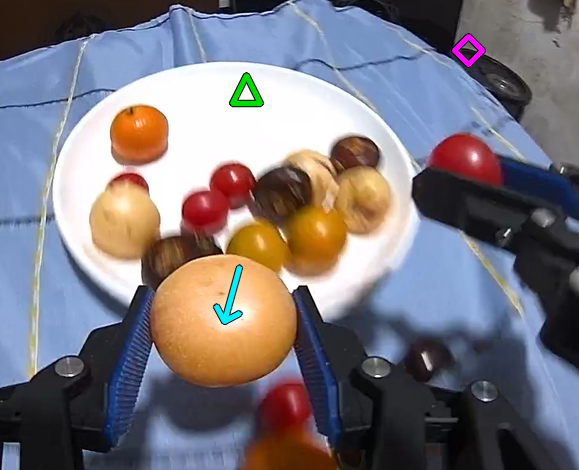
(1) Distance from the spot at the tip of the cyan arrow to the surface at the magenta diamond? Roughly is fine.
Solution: 160 cm
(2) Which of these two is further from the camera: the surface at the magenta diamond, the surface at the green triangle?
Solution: the surface at the magenta diamond
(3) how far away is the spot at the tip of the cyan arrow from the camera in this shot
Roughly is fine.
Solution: 10 cm
